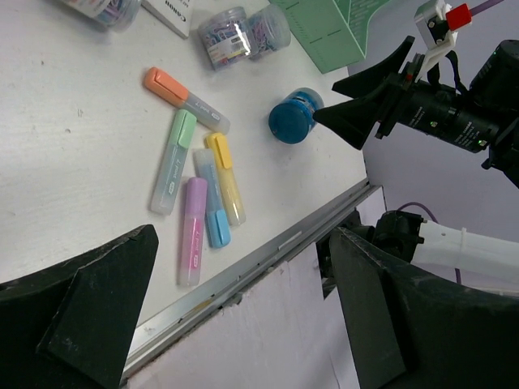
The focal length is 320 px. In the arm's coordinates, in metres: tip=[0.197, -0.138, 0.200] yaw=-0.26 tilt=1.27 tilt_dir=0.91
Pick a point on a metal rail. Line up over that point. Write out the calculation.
Metal rail: at (268, 255)
Going straight down, the gripper lands at: (75, 242)
Offset right in the picture ~ 0.277 m
Offset up in the picture ~ -0.008 m
Picture right, in the arm's axes = (cos(yaw), sin(yaw)) = (cos(-0.26), sin(-0.26)) = (0.966, -0.257)
Picture up, in the arm's axes = (-sin(yaw), cos(yaw)) = (0.257, 0.966)
Move = offset right * picture right + offset up * picture up = 0.277 * (0.966, -0.257) + (-0.008) * (0.257, 0.966) = (0.266, -0.079) m
New position = tip + move = (0.197, -0.138) + (0.266, -0.079) = (0.463, -0.217) m
Distance to move = sqrt(0.266**2 + (-0.079)**2) = 0.277 m
Lined up before moving (within 0.02 m)? 0.277 >= 0.02, so no
